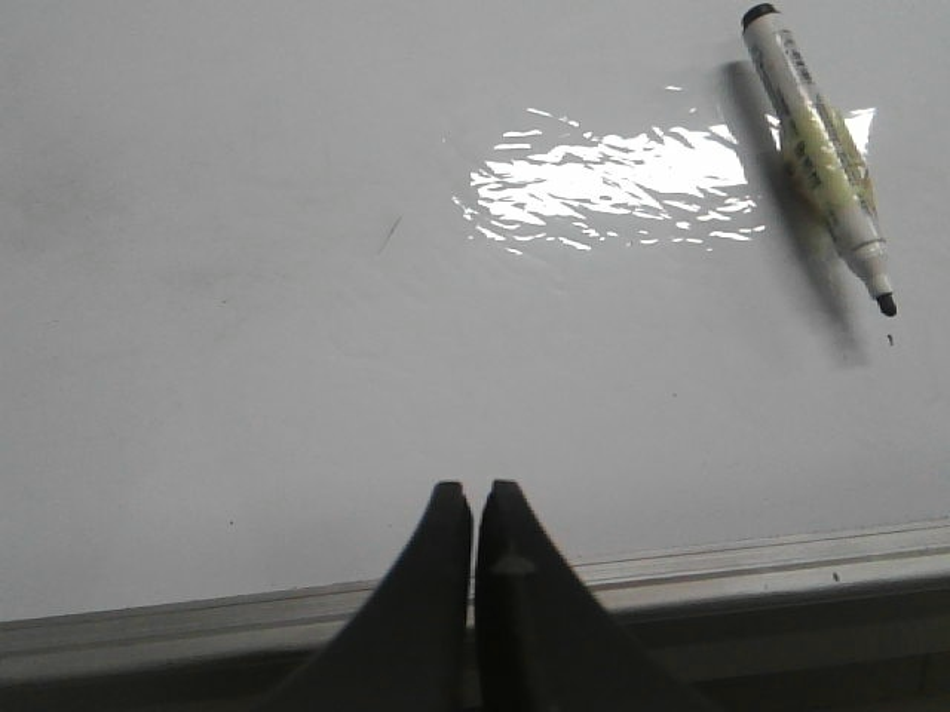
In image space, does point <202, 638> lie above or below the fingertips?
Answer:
below
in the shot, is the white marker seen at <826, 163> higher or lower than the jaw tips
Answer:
higher
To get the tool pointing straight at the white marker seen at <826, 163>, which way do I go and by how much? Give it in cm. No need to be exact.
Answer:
13 right / 3 up
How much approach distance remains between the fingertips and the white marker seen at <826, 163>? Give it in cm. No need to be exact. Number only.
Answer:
17
